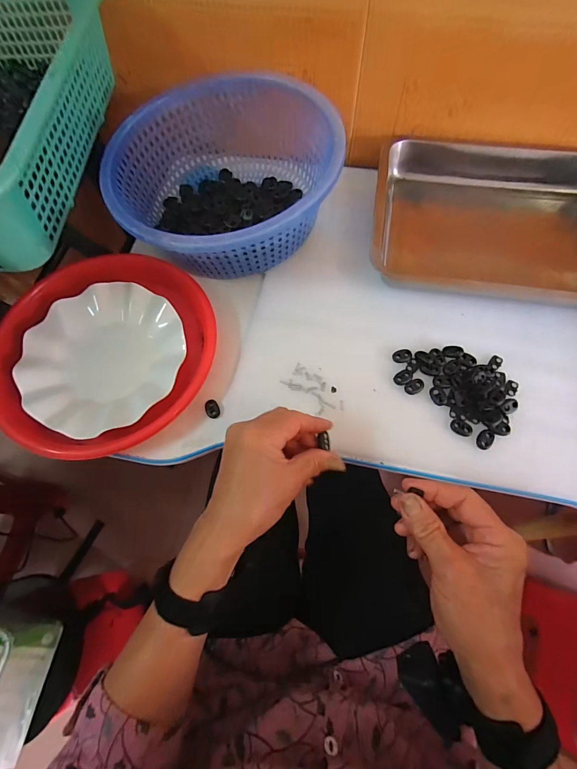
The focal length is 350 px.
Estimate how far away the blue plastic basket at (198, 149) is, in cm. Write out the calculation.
Edges: (99, 171), (341, 169)
True size: about 30.4 cm
Size in pixels = sqrt((341 - 99)^2 + (171 - 169)^2) = 242 px
Depth = focal length * true size / size in pixels = 350 * 30.4 / 242 = 44.0 cm
